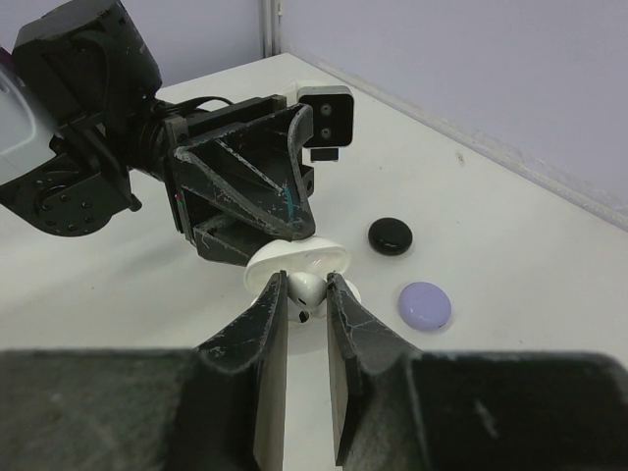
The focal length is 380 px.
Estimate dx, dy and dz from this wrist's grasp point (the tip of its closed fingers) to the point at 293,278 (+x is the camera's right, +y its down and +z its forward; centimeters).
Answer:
(-0.6, 0.0, 0.3)

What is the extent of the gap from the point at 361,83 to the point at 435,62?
154 mm

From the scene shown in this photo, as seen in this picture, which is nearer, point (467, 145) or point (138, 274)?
point (138, 274)

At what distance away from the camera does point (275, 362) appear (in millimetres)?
71

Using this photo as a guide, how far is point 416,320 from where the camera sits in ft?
1.145

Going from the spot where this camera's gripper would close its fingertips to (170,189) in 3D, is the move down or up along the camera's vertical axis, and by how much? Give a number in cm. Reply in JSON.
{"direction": "up", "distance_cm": 4.3}

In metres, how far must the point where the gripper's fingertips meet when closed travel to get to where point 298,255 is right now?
0.014

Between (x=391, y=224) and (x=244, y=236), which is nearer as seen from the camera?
(x=244, y=236)

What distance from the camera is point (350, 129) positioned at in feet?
0.945

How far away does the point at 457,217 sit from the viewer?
0.469 m

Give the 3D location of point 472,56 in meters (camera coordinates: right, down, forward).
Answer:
(0.216, -0.245, 0.517)

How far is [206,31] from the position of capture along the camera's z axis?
708 mm

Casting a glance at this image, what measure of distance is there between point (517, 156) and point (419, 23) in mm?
238

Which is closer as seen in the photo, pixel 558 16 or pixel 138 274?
pixel 138 274

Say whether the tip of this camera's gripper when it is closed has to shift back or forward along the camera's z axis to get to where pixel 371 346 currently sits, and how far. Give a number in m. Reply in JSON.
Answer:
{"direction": "back", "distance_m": 0.071}

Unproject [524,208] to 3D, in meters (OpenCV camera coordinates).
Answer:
(0.270, -0.036, 0.487)

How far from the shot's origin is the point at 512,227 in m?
0.461

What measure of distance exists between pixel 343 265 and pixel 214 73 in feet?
2.355

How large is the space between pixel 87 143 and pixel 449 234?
0.371 m

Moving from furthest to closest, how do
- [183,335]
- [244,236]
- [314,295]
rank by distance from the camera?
[183,335]
[244,236]
[314,295]

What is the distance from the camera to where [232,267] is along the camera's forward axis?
39.6cm

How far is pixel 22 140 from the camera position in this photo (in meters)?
0.222

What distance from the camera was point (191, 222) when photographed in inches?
8.36

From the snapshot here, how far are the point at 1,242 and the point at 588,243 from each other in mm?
657

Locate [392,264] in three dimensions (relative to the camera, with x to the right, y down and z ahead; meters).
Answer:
(0.085, 0.030, 0.411)

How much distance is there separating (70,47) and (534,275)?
448 millimetres

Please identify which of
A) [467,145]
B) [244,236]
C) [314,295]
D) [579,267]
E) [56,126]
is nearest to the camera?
[314,295]
